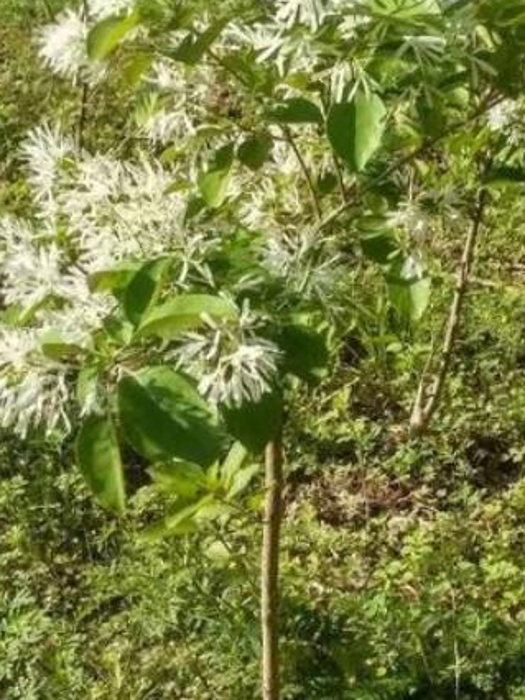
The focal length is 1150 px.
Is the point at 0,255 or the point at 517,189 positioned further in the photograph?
the point at 517,189

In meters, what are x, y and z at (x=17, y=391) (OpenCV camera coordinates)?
(-0.27, 0.05, 1.27)

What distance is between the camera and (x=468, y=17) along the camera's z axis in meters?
1.25

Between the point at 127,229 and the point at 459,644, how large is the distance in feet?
5.47

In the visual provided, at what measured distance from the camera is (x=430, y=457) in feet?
10.8

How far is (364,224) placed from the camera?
4.61 ft

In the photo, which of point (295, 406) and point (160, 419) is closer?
point (160, 419)

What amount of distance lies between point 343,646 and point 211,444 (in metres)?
1.71

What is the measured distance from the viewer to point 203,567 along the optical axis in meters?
2.93

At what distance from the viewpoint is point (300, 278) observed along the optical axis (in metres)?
1.29

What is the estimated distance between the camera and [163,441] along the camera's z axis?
1.08 metres

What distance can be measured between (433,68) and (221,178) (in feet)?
0.89

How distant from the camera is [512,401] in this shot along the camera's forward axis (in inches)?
134

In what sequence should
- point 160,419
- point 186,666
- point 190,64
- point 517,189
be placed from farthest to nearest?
point 517,189, point 186,666, point 190,64, point 160,419

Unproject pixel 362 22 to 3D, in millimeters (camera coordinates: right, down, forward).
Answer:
(111, -362, 1257)

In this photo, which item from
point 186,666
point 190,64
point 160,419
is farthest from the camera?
point 186,666

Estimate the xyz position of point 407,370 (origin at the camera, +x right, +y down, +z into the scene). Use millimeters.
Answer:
(459, 65, 3611)

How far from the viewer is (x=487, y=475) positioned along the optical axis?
3214 mm

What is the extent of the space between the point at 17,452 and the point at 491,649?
164 cm

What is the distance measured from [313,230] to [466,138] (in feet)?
1.25

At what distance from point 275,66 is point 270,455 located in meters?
0.50

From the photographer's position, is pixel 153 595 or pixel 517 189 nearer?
pixel 153 595

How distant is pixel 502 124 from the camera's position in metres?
2.01
